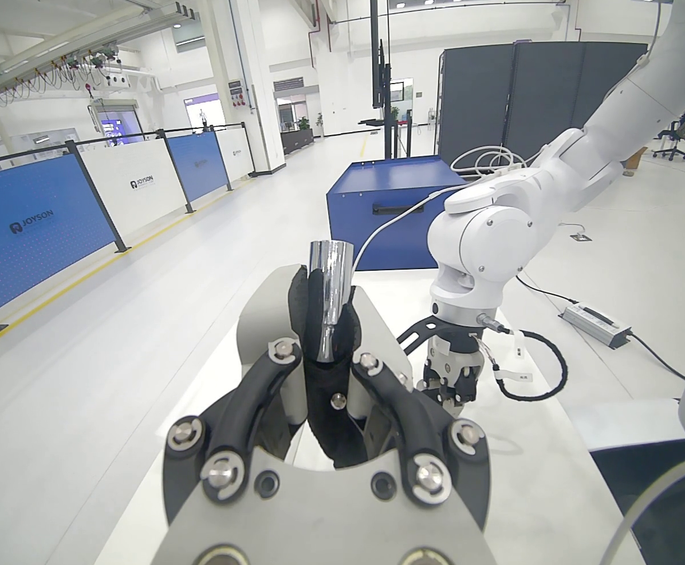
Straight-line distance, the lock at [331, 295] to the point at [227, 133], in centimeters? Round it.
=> approximately 624 cm
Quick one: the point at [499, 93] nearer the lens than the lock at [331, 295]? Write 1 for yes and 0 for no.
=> 0
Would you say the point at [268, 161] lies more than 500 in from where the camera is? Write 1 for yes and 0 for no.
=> 0
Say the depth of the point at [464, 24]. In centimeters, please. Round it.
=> approximately 577 cm
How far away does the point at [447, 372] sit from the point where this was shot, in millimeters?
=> approximately 342 mm
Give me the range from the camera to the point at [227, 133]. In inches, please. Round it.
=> approximately 205 in
